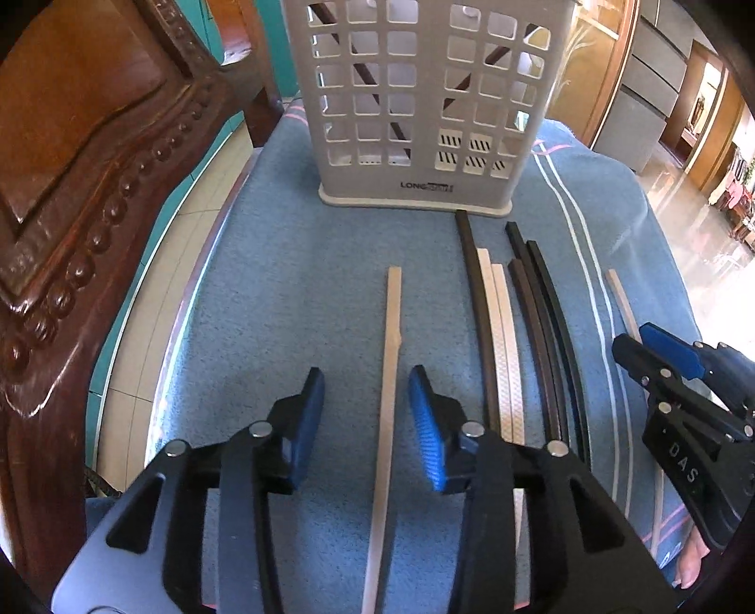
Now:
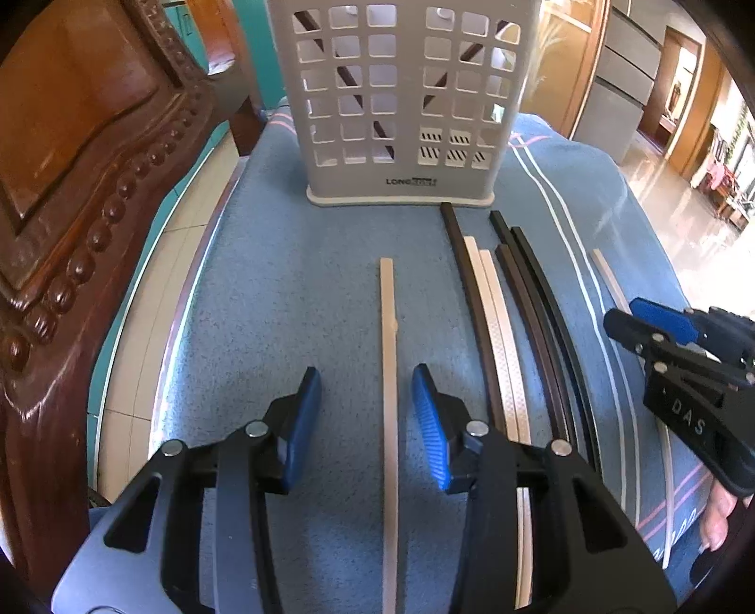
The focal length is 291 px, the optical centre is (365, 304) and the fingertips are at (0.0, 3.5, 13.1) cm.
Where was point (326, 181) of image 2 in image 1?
[339, 180]
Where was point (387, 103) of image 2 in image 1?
[405, 104]
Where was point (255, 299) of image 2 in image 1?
[257, 301]
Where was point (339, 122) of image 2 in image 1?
[354, 121]
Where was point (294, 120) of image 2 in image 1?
[307, 117]
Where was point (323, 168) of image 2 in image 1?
[337, 168]
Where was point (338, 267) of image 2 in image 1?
[344, 271]
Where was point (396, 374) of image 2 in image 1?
[396, 387]
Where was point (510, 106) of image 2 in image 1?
[535, 115]
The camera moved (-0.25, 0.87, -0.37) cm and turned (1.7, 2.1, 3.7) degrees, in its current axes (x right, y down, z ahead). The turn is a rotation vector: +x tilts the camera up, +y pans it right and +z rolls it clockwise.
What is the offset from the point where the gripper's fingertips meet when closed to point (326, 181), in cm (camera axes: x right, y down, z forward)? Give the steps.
Match in image 1: (339, 180)
Lens distortion: too large to triangulate
Depth ≈ 17.7 cm
Right of the camera ≈ -2.5 cm
Down from the camera ≈ -8.1 cm
From the fingertips = (right, down, depth) - fingertips = (-2.5, -8.1, 17.7) - (0.0, 3.5, 13.1) = (-2.5, -11.6, 4.6) cm
Would the fingertips close on that exact spot? no
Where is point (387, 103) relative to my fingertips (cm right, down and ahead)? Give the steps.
Match in image 1: (405, 104)
Lens distortion: too large to triangulate
Depth ≈ 12.8 cm
Right of the camera ≈ 1.2 cm
Down from the camera ≈ -10.8 cm
From the fingertips = (right, down, depth) - fingertips = (1.2, -10.8, 12.8) - (0.0, 3.5, 13.1) = (1.2, -14.3, -0.3) cm
Would the fingertips close on that exact spot? no
